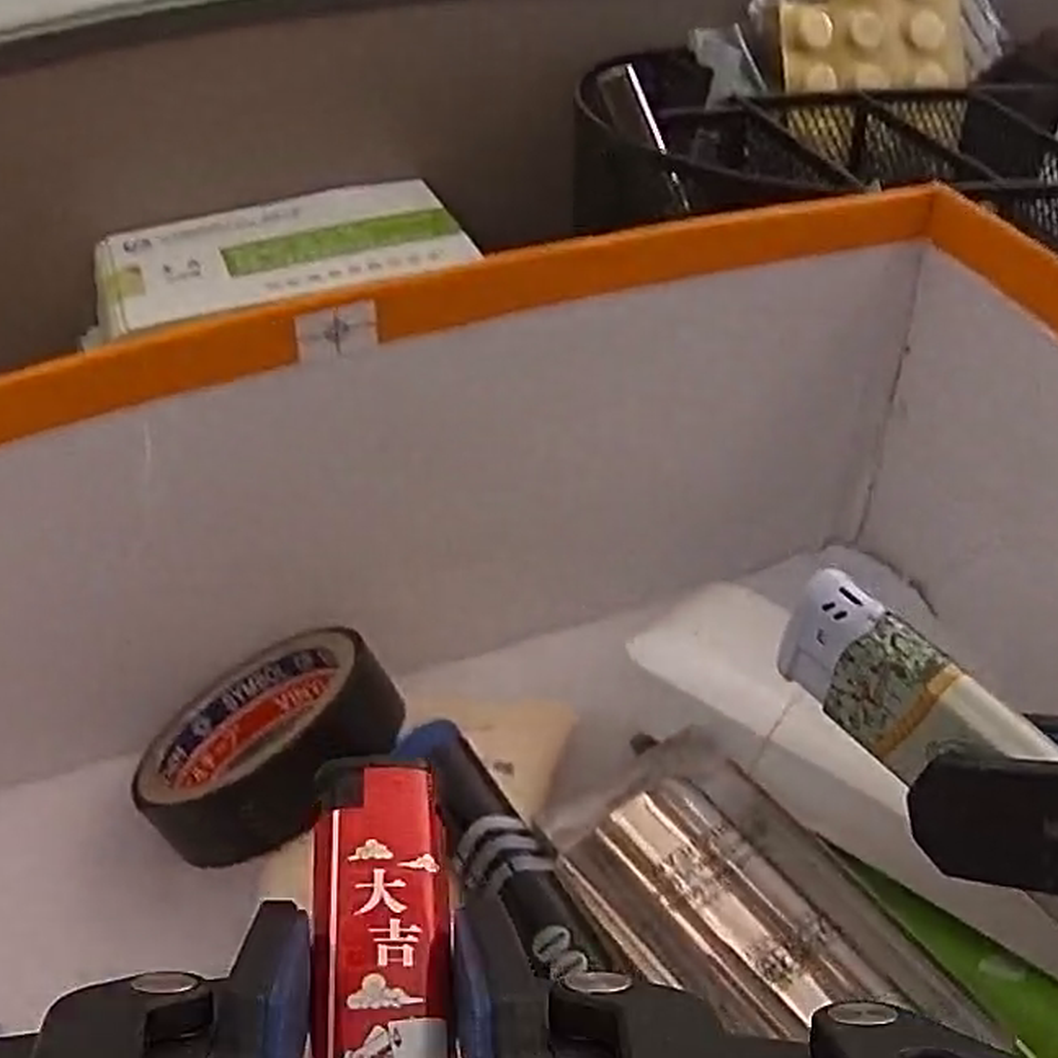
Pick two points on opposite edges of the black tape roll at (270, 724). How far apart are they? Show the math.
Actual span ≈ 5.4 cm
Edge pixels: (165, 843), (371, 650)
Apparent span = √((371 - 165)² + (843 - 650)²) = 282 px
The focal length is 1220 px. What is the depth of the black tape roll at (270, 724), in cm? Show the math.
Distance = focal length · actual span / apparent span = 1220 · 5.4 / 282 = 23.4 cm
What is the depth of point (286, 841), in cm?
22.9
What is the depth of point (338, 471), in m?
0.231
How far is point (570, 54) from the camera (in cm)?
31.1
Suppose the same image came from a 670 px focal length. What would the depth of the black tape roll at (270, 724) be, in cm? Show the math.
Distance = focal length · actual span / apparent span = 670 · 5.4 / 282 = 12.8 cm
